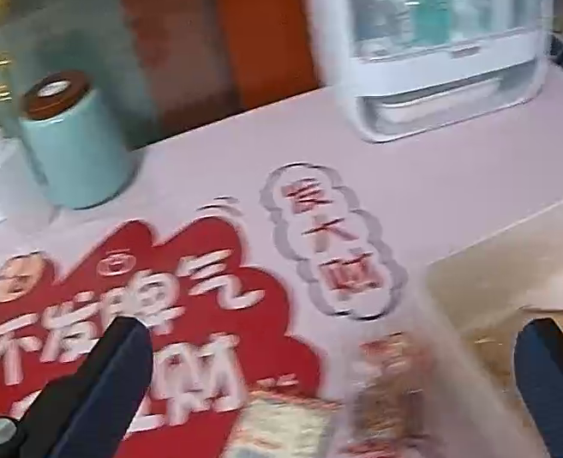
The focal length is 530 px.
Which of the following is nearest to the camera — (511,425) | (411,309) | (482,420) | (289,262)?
(511,425)

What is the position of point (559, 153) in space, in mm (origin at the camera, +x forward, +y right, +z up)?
(517, 303, 79)

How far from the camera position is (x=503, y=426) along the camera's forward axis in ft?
0.884

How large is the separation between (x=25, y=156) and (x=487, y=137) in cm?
52.7

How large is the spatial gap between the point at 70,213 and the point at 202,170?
0.170 m

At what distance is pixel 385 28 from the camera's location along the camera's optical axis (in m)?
0.504

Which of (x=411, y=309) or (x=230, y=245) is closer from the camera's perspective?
(x=411, y=309)

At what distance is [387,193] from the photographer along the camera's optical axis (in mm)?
524

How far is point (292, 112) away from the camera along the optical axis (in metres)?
0.662

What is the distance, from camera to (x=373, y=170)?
0.553 metres

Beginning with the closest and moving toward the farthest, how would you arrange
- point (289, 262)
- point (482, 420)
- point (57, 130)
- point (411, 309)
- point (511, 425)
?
point (511, 425) → point (482, 420) → point (411, 309) → point (289, 262) → point (57, 130)

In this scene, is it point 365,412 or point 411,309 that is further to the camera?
point 411,309

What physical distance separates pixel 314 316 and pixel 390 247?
3.86 inches

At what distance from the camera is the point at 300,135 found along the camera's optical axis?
0.620 metres

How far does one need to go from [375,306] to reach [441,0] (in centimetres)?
32.6

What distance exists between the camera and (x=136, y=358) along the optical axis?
0.360 feet

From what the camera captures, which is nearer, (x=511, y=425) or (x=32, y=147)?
(x=511, y=425)

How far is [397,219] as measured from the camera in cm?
49.6

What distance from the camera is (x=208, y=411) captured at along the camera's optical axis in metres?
0.389

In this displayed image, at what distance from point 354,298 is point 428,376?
0.097 meters

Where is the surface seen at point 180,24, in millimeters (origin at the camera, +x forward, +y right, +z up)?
(630, -133, 258)

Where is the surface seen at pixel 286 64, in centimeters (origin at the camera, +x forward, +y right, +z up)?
(68.1, 0.5, 21.8)

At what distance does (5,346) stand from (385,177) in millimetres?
428
